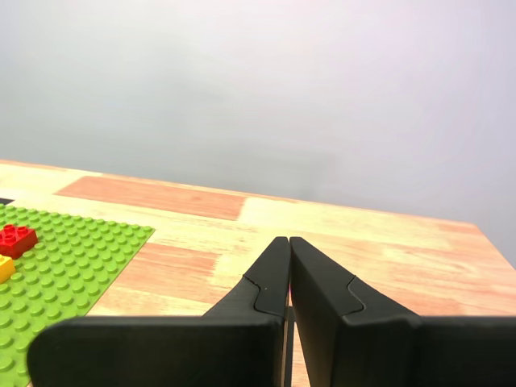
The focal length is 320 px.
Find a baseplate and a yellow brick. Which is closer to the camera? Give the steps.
Baseplate: pixel (73, 258), depth ≈ 34.9 cm
Yellow brick: pixel (4, 268), depth ≈ 30.5 cm
Compare the depths: 30.5 < 34.9
Answer: yellow brick
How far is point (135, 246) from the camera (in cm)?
37.9
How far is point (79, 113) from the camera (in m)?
1.04
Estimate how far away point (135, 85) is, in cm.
98.2
